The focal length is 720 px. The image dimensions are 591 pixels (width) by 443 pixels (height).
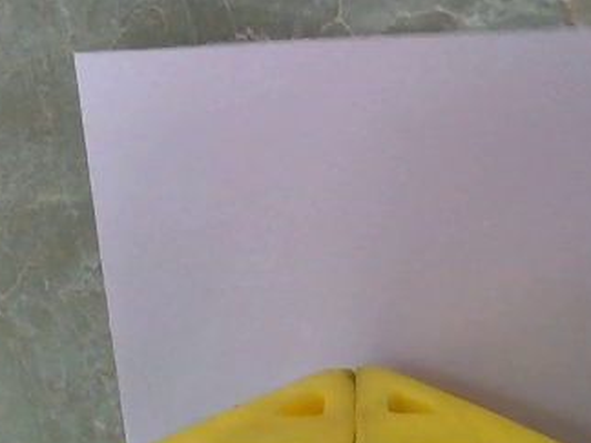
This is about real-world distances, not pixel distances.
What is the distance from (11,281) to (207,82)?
0.361ft

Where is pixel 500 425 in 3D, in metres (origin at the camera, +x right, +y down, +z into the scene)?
(0.022, 0.021, 0.076)

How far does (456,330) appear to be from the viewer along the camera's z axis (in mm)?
85

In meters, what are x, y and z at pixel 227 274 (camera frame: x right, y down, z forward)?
(-0.011, 0.008, 0.118)

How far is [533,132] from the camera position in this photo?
0.072 metres

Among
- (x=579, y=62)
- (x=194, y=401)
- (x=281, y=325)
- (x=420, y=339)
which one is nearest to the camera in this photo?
(x=579, y=62)

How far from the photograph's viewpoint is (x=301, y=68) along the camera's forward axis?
0.319 ft

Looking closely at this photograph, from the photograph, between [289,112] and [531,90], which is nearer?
[531,90]

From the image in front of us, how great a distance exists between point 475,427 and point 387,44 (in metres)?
0.045

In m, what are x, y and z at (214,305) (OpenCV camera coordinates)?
(-0.013, 0.014, 0.122)

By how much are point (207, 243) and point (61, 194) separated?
0.196 ft

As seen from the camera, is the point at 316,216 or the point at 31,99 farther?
the point at 31,99

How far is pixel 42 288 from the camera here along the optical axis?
182 millimetres

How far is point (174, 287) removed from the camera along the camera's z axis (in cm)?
13.2

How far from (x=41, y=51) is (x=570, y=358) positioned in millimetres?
134

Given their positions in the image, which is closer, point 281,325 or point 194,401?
point 281,325

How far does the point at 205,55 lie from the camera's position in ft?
0.373

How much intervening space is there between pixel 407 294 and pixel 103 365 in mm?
95

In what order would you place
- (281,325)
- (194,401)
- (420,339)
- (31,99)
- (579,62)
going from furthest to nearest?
1. (31,99)
2. (194,401)
3. (281,325)
4. (420,339)
5. (579,62)

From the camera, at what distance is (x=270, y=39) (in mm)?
103

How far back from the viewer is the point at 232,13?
108mm

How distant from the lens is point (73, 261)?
16.6 centimetres

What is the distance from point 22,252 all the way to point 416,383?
0.132 metres
